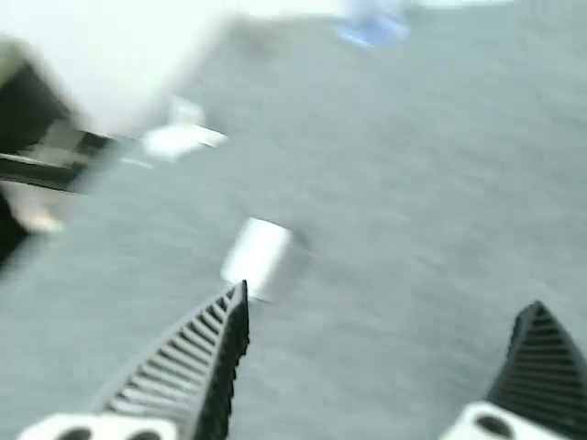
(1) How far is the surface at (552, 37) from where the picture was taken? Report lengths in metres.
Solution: about 0.342 metres
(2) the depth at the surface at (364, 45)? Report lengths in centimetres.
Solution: about 42.9 centimetres
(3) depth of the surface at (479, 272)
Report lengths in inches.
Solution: about 9.7 inches
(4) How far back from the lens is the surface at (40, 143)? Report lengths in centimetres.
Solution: about 88.5 centimetres
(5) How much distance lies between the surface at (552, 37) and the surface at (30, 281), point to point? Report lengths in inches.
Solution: about 19.9 inches
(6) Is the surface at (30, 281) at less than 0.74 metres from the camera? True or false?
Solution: true
